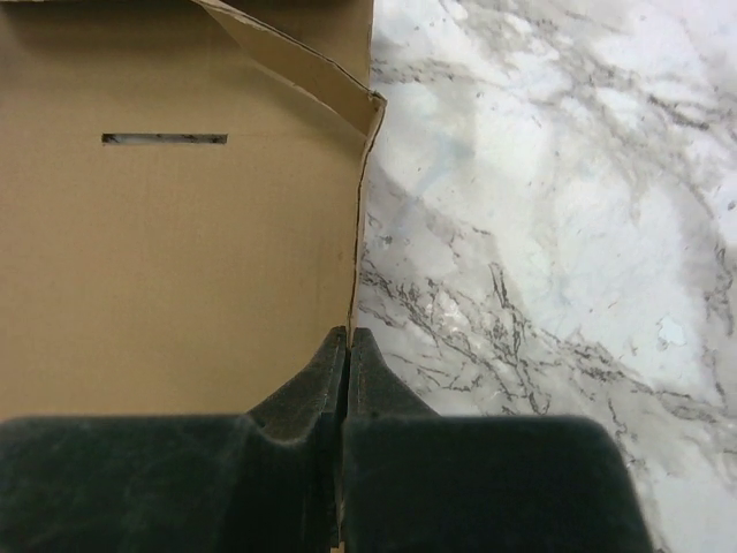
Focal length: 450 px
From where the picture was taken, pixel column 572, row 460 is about 31 millimeters away.
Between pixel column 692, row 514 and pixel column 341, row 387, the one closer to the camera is pixel column 341, row 387.
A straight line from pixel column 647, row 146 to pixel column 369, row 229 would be 135 millimeters long.
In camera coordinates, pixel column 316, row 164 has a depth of 190 millimeters.
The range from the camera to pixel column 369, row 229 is 207 millimeters.
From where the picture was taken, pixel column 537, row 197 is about 206 millimeters away.
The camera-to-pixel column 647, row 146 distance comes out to 207 millimeters.
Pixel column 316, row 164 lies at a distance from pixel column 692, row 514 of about 227 millimeters.
